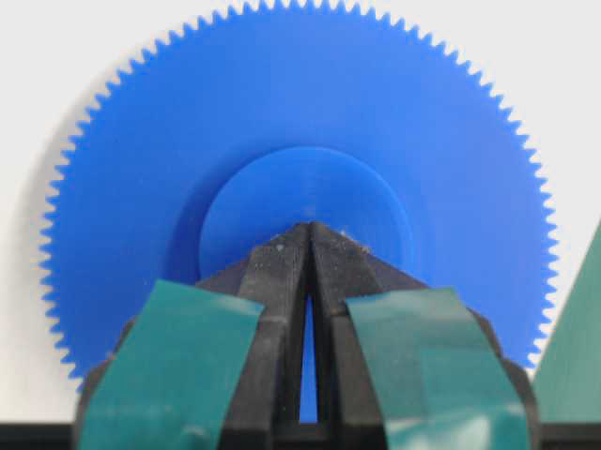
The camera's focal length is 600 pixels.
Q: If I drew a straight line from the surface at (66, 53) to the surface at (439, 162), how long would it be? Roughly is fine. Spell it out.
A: Ten centimetres
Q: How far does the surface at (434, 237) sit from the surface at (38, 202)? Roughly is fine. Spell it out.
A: Eleven centimetres
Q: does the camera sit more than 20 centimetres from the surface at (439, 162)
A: Nope
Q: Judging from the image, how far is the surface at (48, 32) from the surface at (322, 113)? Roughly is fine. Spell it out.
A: Seven centimetres
